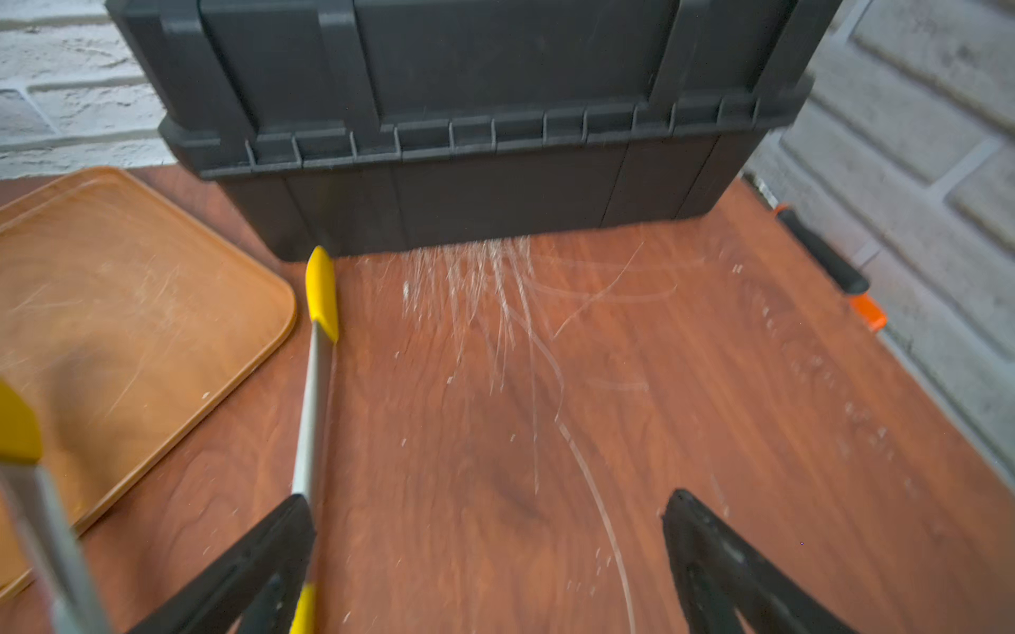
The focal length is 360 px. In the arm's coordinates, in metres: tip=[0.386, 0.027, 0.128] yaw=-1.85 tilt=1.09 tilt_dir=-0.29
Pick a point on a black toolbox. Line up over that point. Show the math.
Black toolbox: at (467, 109)
Spot straight below the gripper: (489, 551)
Gap right in the image ≈ -0.017 m
Gap up in the image ≈ 0.197 m
Image right, in the arm's axes = (cos(yaw), sin(yaw)) = (cos(-1.85), sin(-1.85)) = (-0.276, -0.961)
Image up, in the arm's axes = (-sin(yaw), cos(yaw)) = (0.961, -0.276)
Move = gap right · image right + gap up · image up = -0.017 · (-0.276, -0.961) + 0.197 · (0.961, -0.276) = (0.194, -0.038) m
Target = tip + move = (0.386, 0.027) + (0.194, -0.038) = (0.580, -0.011) m
Distance to move = √(0.194² + (-0.038)²) = 0.198 m
Lined up before the move (within 0.02 m)? 0.198 ≥ 0.02, so no
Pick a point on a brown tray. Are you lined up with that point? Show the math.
Brown tray: at (109, 302)
Spot straight below the gripper: (489, 551)
Gap right in the image ≈ -0.289 m
Gap up in the image ≈ 0.145 m
Image right, in the arm's axes = (cos(yaw), sin(yaw)) = (cos(-1.85), sin(-1.85)) = (-0.276, -0.961)
Image up, in the arm's axes = (-sin(yaw), cos(yaw)) = (0.961, -0.276)
Move = gap right · image right + gap up · image up = -0.289 · (-0.276, -0.961) + 0.145 · (0.961, -0.276) = (0.219, 0.238) m
Target = tip + move = (0.386, 0.027) + (0.219, 0.238) = (0.605, 0.265) m
Distance to move = √(0.219² + 0.238²) = 0.323 m
Lined up (within 0.02 m)? 0.323 ≥ 0.02, so no
